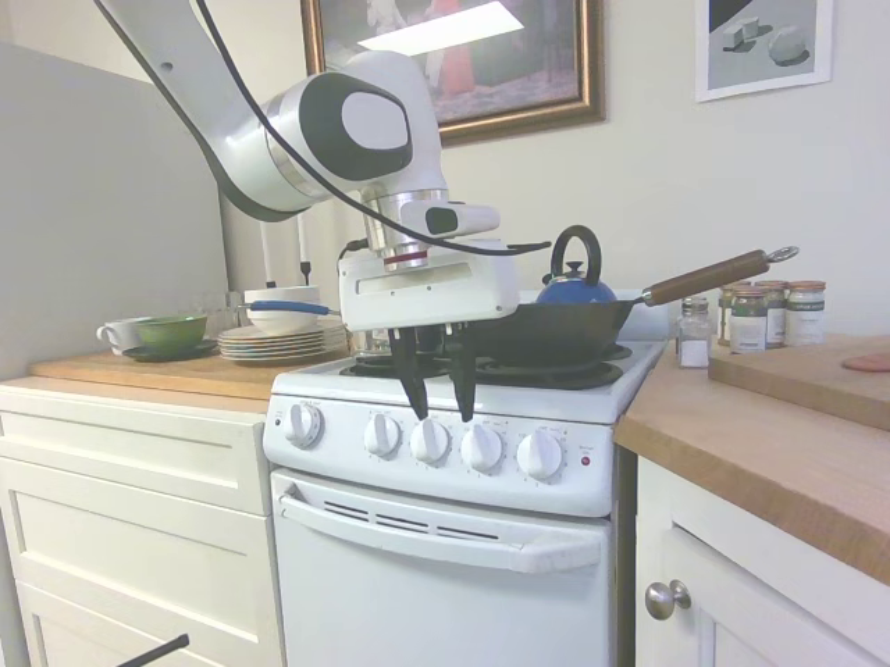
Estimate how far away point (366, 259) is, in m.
0.564
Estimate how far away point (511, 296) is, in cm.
49.6
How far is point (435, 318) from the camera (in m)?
0.530
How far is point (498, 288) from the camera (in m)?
0.484
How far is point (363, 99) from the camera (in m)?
0.435
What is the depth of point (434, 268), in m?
0.523
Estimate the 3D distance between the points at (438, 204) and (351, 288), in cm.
13.8
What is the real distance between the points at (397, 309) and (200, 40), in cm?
28.5
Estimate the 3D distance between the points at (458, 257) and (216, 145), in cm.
23.4
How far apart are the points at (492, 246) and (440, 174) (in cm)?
9.5
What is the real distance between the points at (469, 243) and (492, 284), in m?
0.041
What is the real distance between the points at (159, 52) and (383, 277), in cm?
26.3
